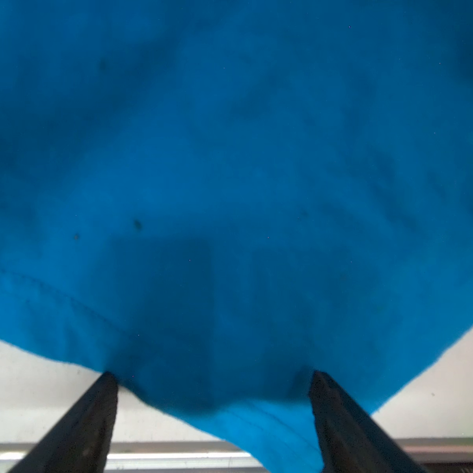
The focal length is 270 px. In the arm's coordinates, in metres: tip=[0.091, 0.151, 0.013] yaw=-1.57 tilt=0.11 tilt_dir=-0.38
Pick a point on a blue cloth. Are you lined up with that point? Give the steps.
Blue cloth: pixel (209, 198)
Spot straight below the gripper: (209, 373)
Gap right in the image ≈ 0.000 m
Gap up in the image ≈ 0.063 m
Image right, in the arm's axes = (cos(yaw), sin(yaw)) = (cos(-1.57), sin(-1.57)) = (0.001, -1.000)
Image up, in the arm's axes = (-sin(yaw), cos(yaw)) = (1.000, 0.001)
Move = gap right × image right + gap up × image up = 0.000 × (0.001, -1.000) + 0.063 × (1.000, 0.001) = (0.063, 0.000) m
New position = tip + move = (0.091, 0.151) + (0.063, 0.000) = (0.154, 0.151) m
Distance to move = √(0.063² + 0.000²) = 0.063 m
Lined up (within 0.02 m)? 0.063 ≥ 0.02, so no
